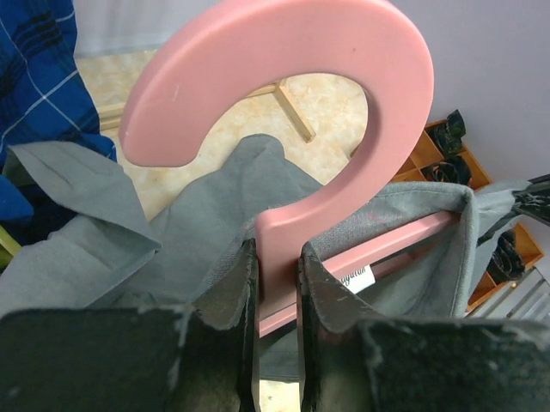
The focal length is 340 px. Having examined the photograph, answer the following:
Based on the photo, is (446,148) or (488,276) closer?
(488,276)

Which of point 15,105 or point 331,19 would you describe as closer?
point 331,19

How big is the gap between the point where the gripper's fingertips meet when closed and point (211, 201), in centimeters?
35.0

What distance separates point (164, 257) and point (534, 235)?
0.711m

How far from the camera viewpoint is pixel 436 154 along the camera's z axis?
693 mm

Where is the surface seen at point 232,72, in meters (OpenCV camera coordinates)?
(-0.009, -0.027, 0.066)

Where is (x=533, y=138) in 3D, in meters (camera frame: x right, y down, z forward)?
(0.477, -0.128, 0.623)

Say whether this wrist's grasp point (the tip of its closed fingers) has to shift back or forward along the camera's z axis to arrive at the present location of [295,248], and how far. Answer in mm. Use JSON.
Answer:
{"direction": "back", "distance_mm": 34}

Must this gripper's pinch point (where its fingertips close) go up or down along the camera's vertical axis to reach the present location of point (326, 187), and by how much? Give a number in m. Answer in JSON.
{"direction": "up", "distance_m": 0.025}

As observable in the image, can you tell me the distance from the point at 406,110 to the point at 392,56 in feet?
0.059

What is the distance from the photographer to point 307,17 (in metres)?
0.062

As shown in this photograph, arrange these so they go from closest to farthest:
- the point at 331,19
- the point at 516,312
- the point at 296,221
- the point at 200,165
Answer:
the point at 331,19
the point at 296,221
the point at 200,165
the point at 516,312

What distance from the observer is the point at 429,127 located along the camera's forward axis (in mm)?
719

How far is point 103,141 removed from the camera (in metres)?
0.480

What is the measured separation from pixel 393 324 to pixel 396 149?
74 mm

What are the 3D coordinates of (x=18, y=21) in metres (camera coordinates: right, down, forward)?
(-0.301, -0.214, 0.384)

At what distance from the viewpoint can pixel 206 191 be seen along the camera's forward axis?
1.616 ft

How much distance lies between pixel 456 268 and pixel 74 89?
0.522 metres

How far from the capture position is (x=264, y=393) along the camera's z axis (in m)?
0.438

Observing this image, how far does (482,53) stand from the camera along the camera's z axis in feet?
2.110

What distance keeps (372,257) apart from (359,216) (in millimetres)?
21

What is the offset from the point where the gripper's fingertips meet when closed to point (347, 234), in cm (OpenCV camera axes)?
(3.2, -0.6, 1.3)

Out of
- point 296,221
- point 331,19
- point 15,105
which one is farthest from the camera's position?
point 15,105

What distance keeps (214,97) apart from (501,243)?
27.41 inches

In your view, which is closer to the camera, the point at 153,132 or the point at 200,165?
the point at 153,132

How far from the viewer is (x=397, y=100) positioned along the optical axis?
0.084 meters

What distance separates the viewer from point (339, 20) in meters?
0.064
